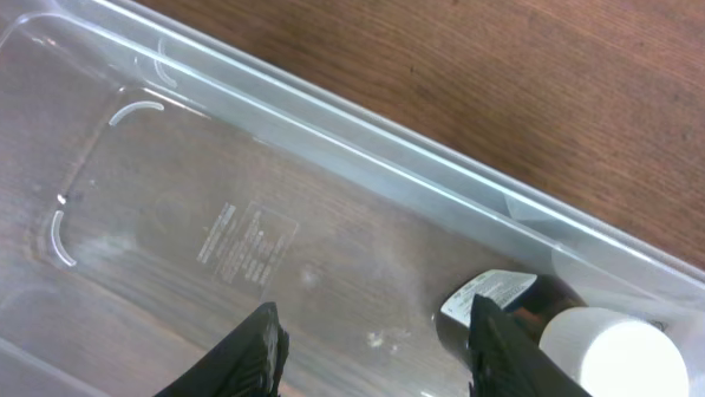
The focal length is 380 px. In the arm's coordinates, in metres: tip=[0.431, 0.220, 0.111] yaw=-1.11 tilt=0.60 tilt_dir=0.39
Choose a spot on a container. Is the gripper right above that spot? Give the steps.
Container: at (203, 192)
Going straight down, the gripper lands at: (349, 281)
Gap right in the image ≈ -0.083 m
Gap up in the image ≈ 0.049 m
Image right, in the arm's axes = (cos(yaw), sin(yaw)) = (cos(-1.11), sin(-1.11)) = (0.445, -0.896)
Image up, in the arm's axes = (-sin(yaw), cos(yaw)) = (0.896, 0.445)
Move = gap right · image right + gap up · image up = -0.083 · (0.445, -0.896) + 0.049 · (0.896, 0.445) = (0.007, 0.096) m
Target = tip + move = (0.431, 0.220) + (0.007, 0.096) = (0.438, 0.316) m
Length of the move = √(0.007² + 0.096²) = 0.096 m
Lined up (within 0.02 m)? 0.096 ≥ 0.02, so no
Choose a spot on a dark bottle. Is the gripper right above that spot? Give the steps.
Dark bottle: at (534, 297)
Going straight down, the gripper lands at: (349, 281)
Gap right in the image ≈ 0.066 m
Gap up in the image ≈ 0.001 m
Image right, in the arm's axes = (cos(yaw), sin(yaw)) = (cos(-1.11), sin(-1.11)) = (0.445, -0.896)
Image up, in the arm's axes = (-sin(yaw), cos(yaw)) = (0.896, 0.445)
Move = gap right · image right + gap up · image up = 0.066 · (0.445, -0.896) + 0.001 · (0.896, 0.445) = (0.030, -0.059) m
Target = tip + move = (0.431, 0.220) + (0.030, -0.059) = (0.461, 0.161) m
Length of the move = √(0.030² + (-0.059)²) = 0.066 m
Lined up (within 0.02 m)? 0.066 ≥ 0.02, so no
